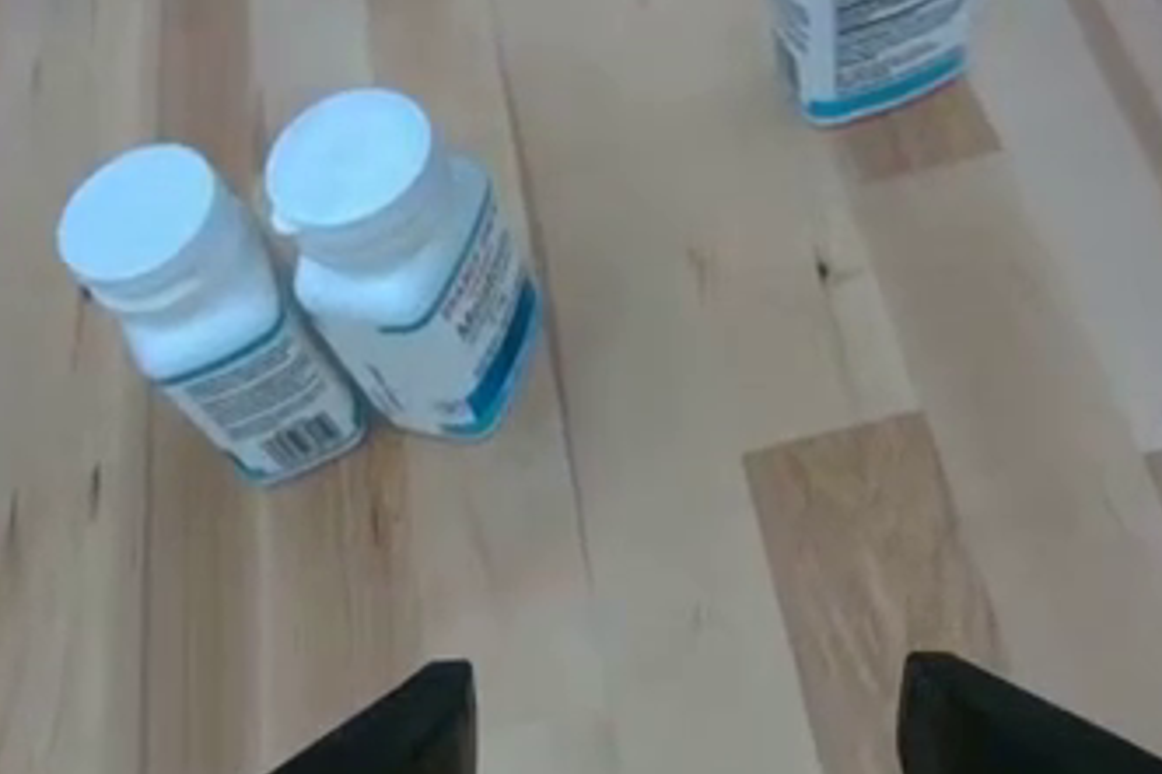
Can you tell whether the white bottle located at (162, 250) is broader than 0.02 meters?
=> yes
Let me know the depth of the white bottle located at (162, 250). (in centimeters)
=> The camera is 24.5 centimeters from the white bottle located at (162, 250).
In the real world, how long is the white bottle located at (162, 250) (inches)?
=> Roughly 3.5 inches at its longest.
